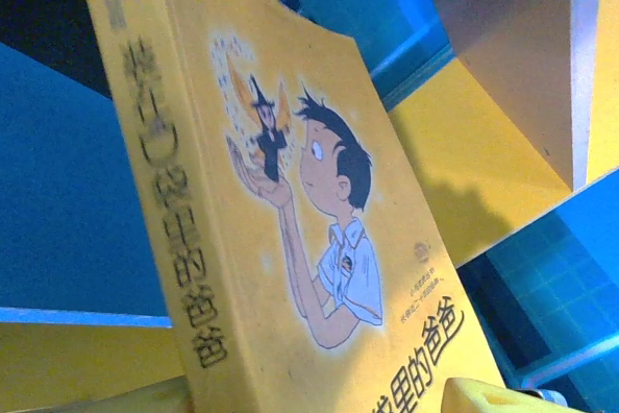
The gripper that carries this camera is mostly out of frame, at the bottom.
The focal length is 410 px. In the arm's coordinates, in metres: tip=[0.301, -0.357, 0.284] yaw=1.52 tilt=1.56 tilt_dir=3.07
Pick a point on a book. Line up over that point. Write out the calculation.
Book: at (331, 209)
Spot straight below the gripper: below the picture
Error right in the picture ≈ -0.014 m
Error up in the picture ≈ 0.066 m
Picture right, in the arm's axes = (cos(yaw), sin(yaw)) = (cos(1.52), sin(1.52)) = (0.051, 0.999)
Picture up, in the arm's axes = (-sin(yaw), cos(yaw)) = (-0.999, 0.051)
Move = error right * picture right + error up * picture up = -0.014 * (0.051, 0.999) + 0.066 * (-0.999, 0.051) = (-0.067, -0.011) m
New position = tip + move = (0.301, -0.357) + (-0.067, -0.011) = (0.234, -0.368) m
Length of the move = sqrt((-0.067)^2 + (-0.011)^2) = 0.068 m
Lined up before moving (within 0.02 m)? 0.068 >= 0.02, so no
